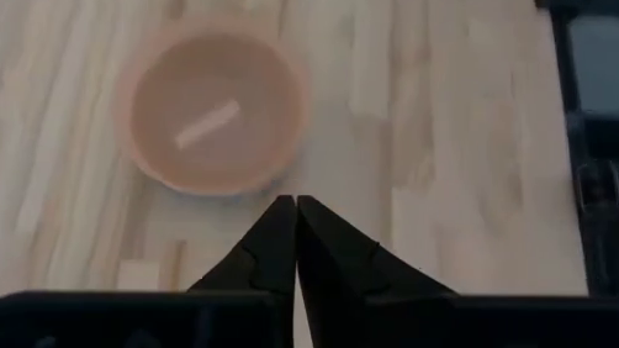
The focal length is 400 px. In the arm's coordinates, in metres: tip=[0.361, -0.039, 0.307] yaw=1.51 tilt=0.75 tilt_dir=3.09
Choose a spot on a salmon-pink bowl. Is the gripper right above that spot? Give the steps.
Salmon-pink bowl: at (216, 106)
Where the gripper would land: (278, 290)
Offset right in the picture ≈ -0.064 m
Offset up in the picture ≈ 0.185 m
Picture right, in the arm's axes = (cos(yaw), sin(yaw)) = (cos(1.51), sin(1.51)) = (0.061, 0.998)
Picture up, in the arm's axes = (-sin(yaw), cos(yaw)) = (-0.998, 0.061)
Move = offset right × picture right + offset up × picture up = -0.064 × (0.061, 0.998) + 0.185 × (-0.998, 0.061) = (-0.189, -0.053) m
New position = tip + move = (0.361, -0.039) + (-0.189, -0.053) = (0.172, -0.092) m
Distance to move = √((-0.189)² + (-0.053)²) = 0.196 m
Lined up (within 0.02 m)? 0.196 ≥ 0.02, so no
